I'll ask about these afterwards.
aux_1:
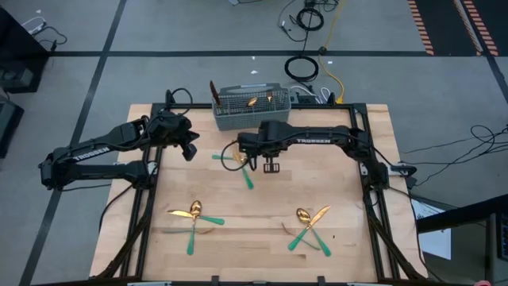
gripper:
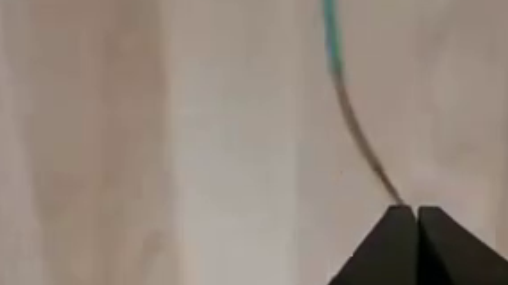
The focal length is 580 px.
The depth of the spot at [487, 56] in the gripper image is 0.231 m.
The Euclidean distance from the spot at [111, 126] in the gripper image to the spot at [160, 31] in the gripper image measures 0.039 m.
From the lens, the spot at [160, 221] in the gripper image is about 0.233 m away.
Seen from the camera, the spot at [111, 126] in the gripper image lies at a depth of 0.217 m.
